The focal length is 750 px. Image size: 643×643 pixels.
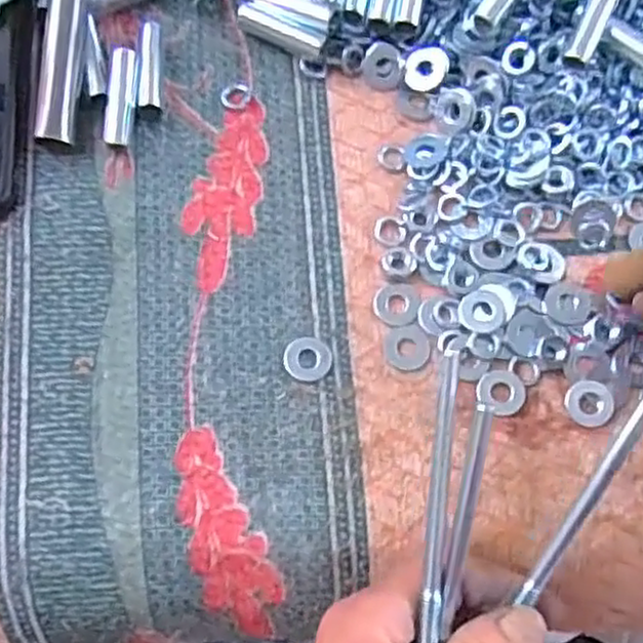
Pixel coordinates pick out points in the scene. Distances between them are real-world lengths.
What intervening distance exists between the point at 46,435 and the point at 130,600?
2.76 inches

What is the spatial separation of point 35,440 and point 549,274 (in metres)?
0.22

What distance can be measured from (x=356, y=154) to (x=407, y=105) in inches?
1.36

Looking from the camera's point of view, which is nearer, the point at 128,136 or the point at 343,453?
the point at 343,453

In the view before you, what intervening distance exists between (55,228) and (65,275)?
20 millimetres

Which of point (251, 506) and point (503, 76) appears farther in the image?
point (503, 76)

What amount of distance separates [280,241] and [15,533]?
154 mm

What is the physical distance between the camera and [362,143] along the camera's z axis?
332 mm

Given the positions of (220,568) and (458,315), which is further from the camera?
(458,315)

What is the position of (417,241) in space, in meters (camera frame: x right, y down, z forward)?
(0.040, -0.033, 0.316)

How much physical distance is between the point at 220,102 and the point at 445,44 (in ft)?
0.33

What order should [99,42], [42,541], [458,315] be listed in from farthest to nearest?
[99,42] > [458,315] > [42,541]

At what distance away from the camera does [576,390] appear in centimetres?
29.7

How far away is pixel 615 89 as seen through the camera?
0.32m

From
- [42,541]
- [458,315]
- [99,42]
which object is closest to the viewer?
[42,541]

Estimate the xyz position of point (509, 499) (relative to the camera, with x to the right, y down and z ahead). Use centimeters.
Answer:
(7.1, 6.7, 28.1)

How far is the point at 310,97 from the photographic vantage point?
1.109ft

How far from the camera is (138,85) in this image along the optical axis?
322 millimetres

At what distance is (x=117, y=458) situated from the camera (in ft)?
0.93

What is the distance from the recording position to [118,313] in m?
0.30

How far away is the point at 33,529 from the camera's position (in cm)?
27.0

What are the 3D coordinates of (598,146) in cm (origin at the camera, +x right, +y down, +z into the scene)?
(11.6, -7.3, 32.0)

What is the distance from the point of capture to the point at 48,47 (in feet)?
1.03
